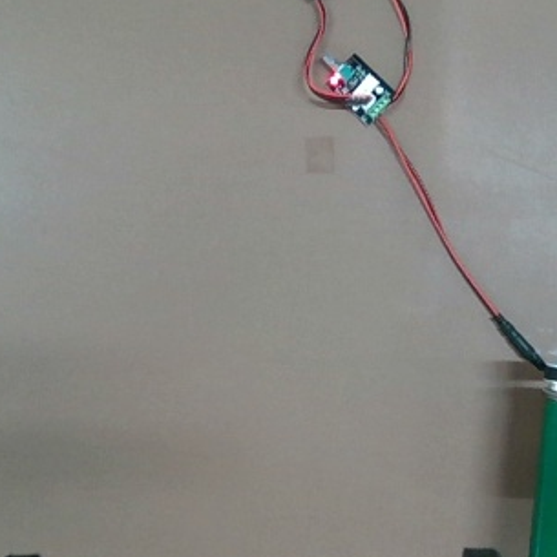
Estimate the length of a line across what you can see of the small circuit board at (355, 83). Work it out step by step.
Physical span ≈ 6.1 cm
Edges: (331, 59), (382, 110)
Apparent span = sqrt((382 - 331)^2 + (110 - 59)^2) = 72 px
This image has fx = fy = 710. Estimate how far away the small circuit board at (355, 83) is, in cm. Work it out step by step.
Depth = focal length * physical span / apparent span = 710 * 6.1 / 72 = 60.2 cm
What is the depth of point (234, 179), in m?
0.586
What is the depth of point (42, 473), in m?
0.599
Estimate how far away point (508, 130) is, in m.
0.587
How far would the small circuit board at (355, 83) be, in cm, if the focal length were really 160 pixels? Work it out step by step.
Depth = focal length * physical span / apparent span = 160 * 6.1 / 72 = 13.6 cm
